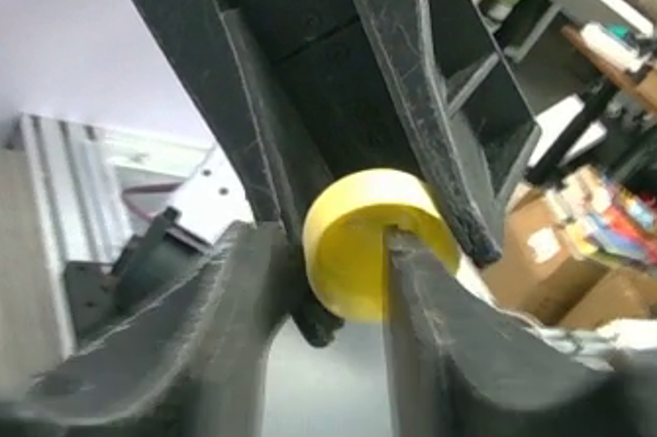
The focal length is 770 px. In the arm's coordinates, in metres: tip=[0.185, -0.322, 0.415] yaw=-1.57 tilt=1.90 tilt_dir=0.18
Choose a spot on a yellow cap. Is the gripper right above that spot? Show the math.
Yellow cap: at (350, 218)
Where the gripper would land: (323, 233)
Offset right in the picture ≈ 0.001 m
Offset up in the picture ≈ -0.006 m
Picture right, in the arm's axes = (cos(yaw), sin(yaw)) = (cos(-1.57), sin(-1.57)) = (0.001, -1.000)
Picture up, in the arm's axes = (-sin(yaw), cos(yaw)) = (1.000, 0.001)
Move = offset right · picture right + offset up · picture up = 0.001 · (0.001, -1.000) + (-0.006) · (1.000, 0.001) = (-0.006, -0.001) m
Target = tip + move = (0.185, -0.322) + (-0.006, -0.001) = (0.179, -0.323) m
Distance to move = √((-0.006)² + (-0.001)²) = 0.006 m
Lined up (within 0.02 m)? 0.006 < 0.02, so yes
